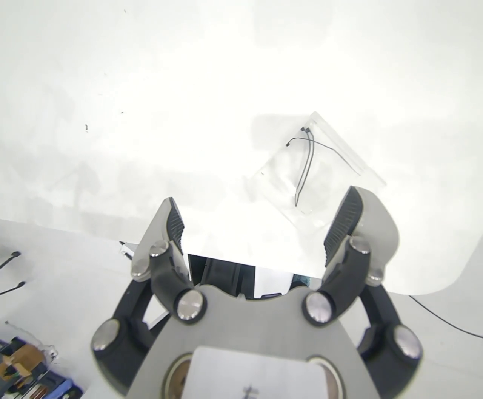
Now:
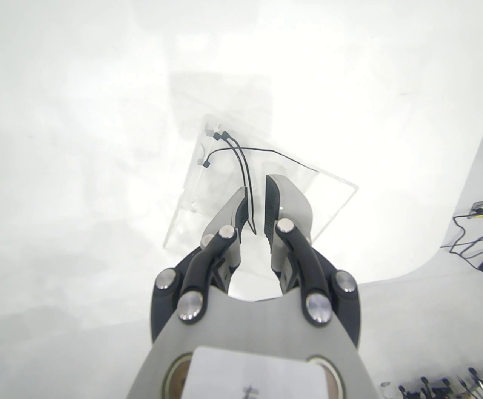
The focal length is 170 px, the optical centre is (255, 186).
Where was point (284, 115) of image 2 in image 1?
[350, 127]
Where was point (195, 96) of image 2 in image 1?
[297, 101]
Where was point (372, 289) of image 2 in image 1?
hidden
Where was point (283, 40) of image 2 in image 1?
[366, 81]
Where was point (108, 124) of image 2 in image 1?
[240, 105]
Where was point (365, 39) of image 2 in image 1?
[423, 92]
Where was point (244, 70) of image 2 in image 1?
[334, 93]
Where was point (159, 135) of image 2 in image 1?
[265, 118]
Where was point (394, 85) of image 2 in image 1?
[438, 127]
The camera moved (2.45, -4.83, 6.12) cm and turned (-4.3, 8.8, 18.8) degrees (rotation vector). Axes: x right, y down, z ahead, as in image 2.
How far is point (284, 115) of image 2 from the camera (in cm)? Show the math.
In image 1: (350, 127)
Lens distortion: small
Corrected for the turn = (350, 127) rotated by (4.3, -8.8, -18.8) degrees = (296, 94)
Shift in y = 94 - 115 = -21 px
Pixels from centre = 94 - 186 = -92 px
Depth = (focal length × move down - pixels from centre × move ahead) / shift = (170 × (-4.83) - (-92) × 6.12) / (-21) = (-821.1 - (-563.04)) / (-21) = -258.06 / (-21) = 12.3 cm
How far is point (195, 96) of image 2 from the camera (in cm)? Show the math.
In image 1: (297, 101)
Lens distortion: small
Corrected for the turn = (297, 101) rotated by (4.3, -8.8, -18.8) degrees = (239, 81)
Shift in x = 239 - 195 = 44 px
Pixels from centre = 239 - 255 = -16 px
Depth = (focal length × move right - pixels from centre × move ahead) / shift = (170 × 2.45 - (-16) × 6.12) / 44 = (416.5 - (-97.92)) / 44 = 514.42 / 44 = 11.7 cm
